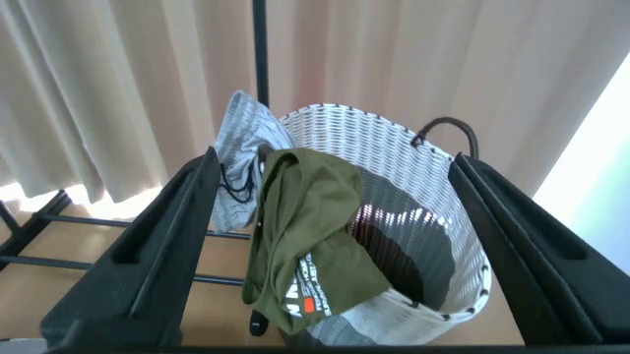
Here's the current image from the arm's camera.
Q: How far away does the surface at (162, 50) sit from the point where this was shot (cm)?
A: 76.1 cm.
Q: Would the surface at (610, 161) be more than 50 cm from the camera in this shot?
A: Yes.
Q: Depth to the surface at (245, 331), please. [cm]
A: 77.7 cm.
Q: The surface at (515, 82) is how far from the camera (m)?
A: 0.789 m.
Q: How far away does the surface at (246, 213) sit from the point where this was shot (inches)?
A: 21.5 in.
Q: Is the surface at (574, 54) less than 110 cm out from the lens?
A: Yes.
